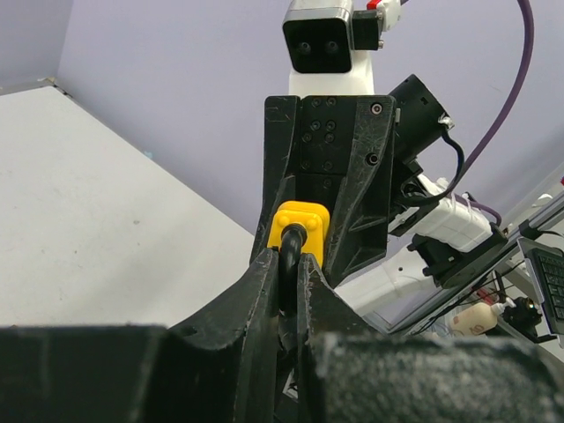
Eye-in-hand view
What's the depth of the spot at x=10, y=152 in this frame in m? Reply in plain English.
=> Approximately 0.707 metres.
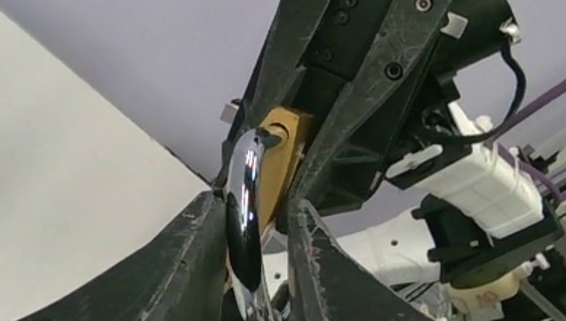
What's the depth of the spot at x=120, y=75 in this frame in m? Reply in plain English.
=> Approximately 0.898 metres.
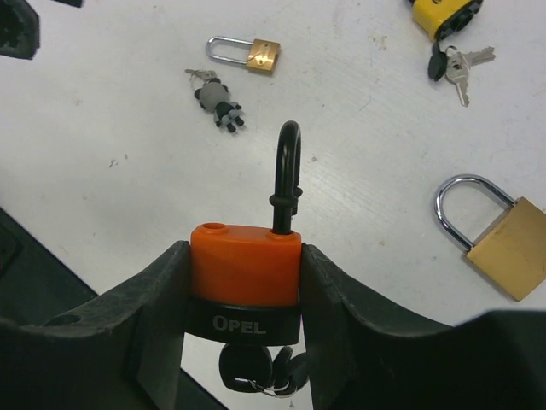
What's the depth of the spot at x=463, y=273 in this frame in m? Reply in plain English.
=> Approximately 0.310 metres.
